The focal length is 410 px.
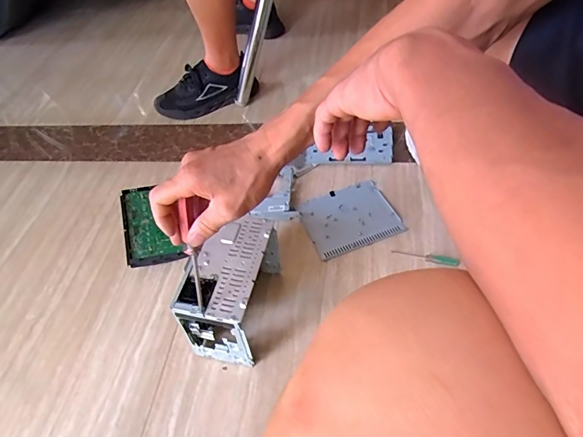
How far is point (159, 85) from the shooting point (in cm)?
121.3

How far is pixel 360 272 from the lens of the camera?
2.460 feet

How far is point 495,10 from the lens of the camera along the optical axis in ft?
1.179

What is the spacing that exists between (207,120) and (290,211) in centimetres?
43.3

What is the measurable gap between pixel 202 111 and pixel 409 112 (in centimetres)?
97.8

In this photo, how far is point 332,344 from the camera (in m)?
0.138

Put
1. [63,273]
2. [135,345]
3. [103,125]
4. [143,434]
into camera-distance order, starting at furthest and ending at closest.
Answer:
[103,125] → [63,273] → [135,345] → [143,434]

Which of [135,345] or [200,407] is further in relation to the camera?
[135,345]

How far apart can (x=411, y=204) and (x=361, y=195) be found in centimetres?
10.4

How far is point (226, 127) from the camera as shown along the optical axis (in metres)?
1.086

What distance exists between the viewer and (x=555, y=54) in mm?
379

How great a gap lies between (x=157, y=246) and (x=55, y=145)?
50.6 cm

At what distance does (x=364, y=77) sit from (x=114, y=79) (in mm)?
1187

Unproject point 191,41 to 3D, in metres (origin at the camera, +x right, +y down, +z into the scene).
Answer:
(-0.342, -0.605, 1.416)

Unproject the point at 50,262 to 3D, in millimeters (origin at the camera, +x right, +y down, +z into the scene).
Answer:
(-477, 87, 818)

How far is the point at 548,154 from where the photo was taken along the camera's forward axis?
0.433 feet

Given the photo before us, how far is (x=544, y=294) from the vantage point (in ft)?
0.382

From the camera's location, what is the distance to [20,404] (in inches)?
25.34

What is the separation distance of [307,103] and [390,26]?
0.100 metres

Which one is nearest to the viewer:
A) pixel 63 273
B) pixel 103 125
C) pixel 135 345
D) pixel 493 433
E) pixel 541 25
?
pixel 493 433

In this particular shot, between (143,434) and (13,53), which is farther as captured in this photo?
(13,53)

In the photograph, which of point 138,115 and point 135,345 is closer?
point 135,345

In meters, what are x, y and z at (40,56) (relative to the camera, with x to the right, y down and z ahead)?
(-0.821, -0.530, 1.353)
